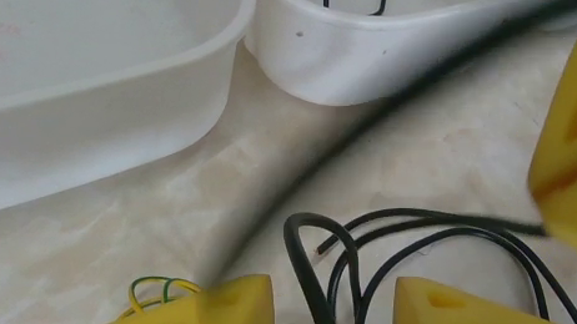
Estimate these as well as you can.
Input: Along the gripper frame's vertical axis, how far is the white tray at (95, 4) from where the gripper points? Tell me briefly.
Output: About 1.2 cm up.
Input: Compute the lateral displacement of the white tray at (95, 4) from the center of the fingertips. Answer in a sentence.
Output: It comes to 13.2 cm left.
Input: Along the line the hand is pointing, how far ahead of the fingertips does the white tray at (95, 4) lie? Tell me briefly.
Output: 20.0 cm.
